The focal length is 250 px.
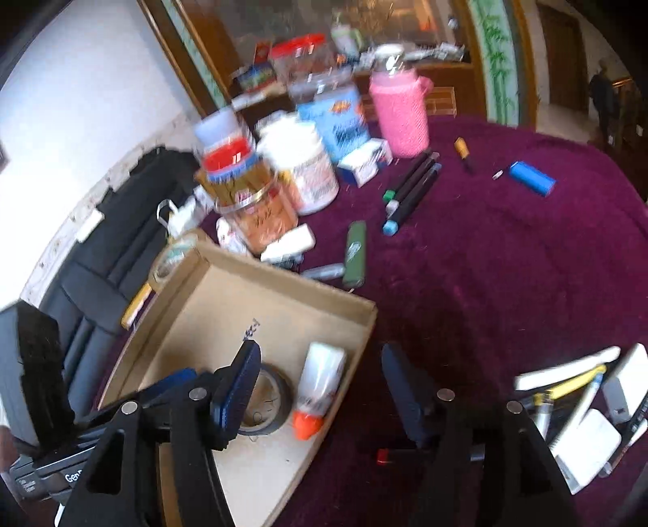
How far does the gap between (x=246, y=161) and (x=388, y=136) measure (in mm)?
230

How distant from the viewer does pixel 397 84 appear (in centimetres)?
25.3

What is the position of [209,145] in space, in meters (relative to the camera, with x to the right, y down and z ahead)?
(-0.166, -0.201, 0.308)

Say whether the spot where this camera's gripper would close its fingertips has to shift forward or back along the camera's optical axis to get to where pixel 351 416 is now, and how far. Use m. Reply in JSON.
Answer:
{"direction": "forward", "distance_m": 0.031}

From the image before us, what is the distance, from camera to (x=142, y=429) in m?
0.052

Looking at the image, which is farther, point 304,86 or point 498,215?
point 304,86

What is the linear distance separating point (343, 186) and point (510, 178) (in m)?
0.248

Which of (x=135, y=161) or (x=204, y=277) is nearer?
(x=204, y=277)

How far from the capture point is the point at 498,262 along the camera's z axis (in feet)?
0.630

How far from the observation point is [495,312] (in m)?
0.167

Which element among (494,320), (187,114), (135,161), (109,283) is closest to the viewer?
(494,320)

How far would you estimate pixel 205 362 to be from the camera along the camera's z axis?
0.203 meters

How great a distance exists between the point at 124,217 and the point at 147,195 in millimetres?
164

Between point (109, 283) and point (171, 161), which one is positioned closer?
point (109, 283)

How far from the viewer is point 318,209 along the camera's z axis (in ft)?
1.047

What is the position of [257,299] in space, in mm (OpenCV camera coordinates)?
(-57, 19, 222)

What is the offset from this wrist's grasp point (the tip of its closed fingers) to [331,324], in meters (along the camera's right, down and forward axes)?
(0.007, -0.002, 0.061)

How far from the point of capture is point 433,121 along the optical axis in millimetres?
403

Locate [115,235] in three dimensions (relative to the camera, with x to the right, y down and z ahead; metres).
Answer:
(-0.916, -0.195, 0.822)

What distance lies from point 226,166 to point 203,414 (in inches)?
8.71

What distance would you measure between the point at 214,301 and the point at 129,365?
125 mm

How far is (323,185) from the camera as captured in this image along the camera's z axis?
0.304 meters

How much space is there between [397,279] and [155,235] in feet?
3.774

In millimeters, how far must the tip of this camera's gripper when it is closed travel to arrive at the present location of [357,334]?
58

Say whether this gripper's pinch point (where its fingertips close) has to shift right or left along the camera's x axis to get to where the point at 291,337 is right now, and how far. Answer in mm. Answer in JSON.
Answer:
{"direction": "left", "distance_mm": 24}

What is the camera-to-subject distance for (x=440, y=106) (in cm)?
75.1

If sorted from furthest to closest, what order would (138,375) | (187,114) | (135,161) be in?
(187,114) → (135,161) → (138,375)
